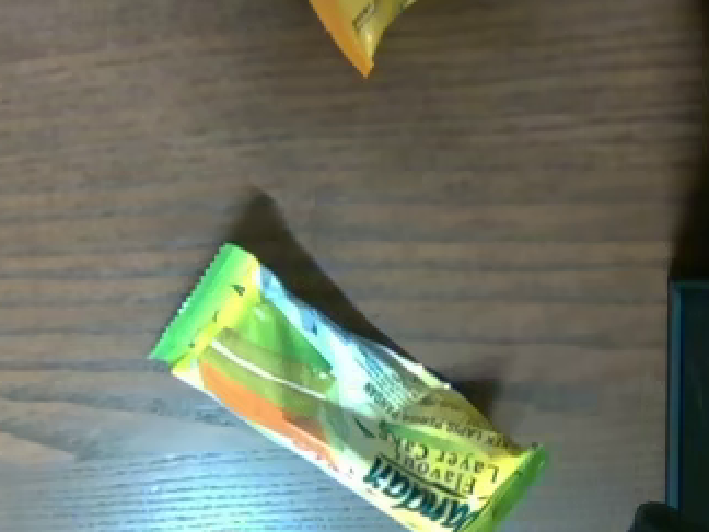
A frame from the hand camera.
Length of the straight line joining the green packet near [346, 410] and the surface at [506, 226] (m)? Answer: About 0.081 m.
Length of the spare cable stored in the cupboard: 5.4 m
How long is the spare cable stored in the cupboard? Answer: 5.4 m
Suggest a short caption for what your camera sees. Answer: Wrapped layer cake on a wooden surface
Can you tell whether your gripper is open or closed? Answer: No, not enough of it is visible.
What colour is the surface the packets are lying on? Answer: The surface is brown.
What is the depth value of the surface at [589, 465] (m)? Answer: About 0.246 m.
